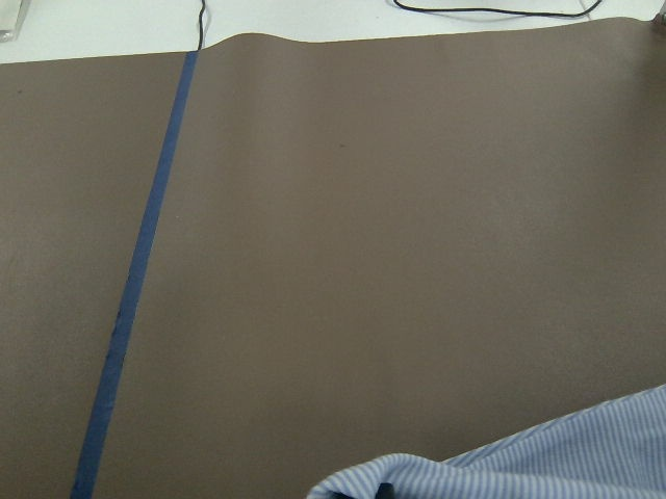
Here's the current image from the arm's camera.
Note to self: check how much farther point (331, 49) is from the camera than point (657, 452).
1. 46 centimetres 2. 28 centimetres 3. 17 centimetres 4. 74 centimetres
3. 17 centimetres
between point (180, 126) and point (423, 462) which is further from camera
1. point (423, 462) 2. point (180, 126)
2. point (180, 126)
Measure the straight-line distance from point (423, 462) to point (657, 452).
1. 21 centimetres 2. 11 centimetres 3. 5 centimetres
2. 11 centimetres
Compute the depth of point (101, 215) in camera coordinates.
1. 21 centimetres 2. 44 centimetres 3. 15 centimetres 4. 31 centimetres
4. 31 centimetres
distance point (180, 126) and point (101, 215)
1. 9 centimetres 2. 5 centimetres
1. 9 centimetres
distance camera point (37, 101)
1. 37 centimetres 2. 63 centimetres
1. 37 centimetres
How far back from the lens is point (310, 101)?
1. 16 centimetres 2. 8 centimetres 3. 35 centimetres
3. 35 centimetres
